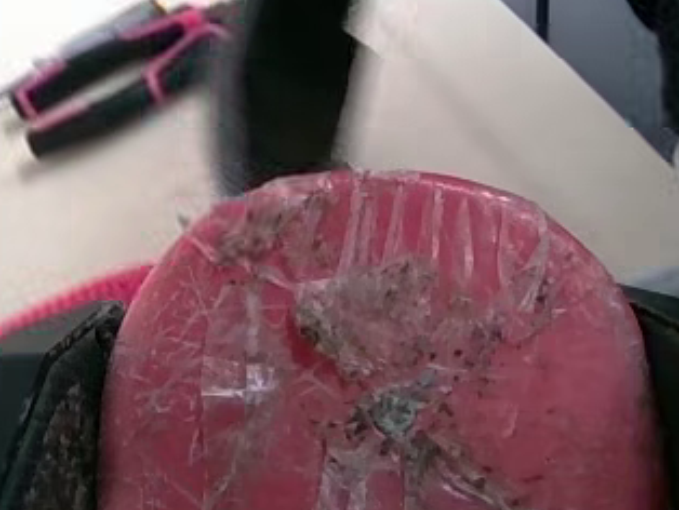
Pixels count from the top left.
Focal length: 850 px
Judge whether point (94, 446) lies more than 4 cm away from the camera. (yes/no)
Yes
Tell me how far into the scene point (293, 87) sits, measured from the camera. [cm] Digits only.
14.1
Estimate the distance between the camera and point (383, 225). [cm] Digits only.
9.1
how far point (293, 87) from point (507, 413)
[cm] Digits only.
7.5
Determine whether point (507, 413) is located at a distance greater than 20 cm from the camera. (yes/no)
No
What is the distance between the camera and point (481, 478) (cm)? Digits only.
8.2
In the actual world, point (20, 489) is how far from point (94, 446) (cm)? Digits only.
1.8
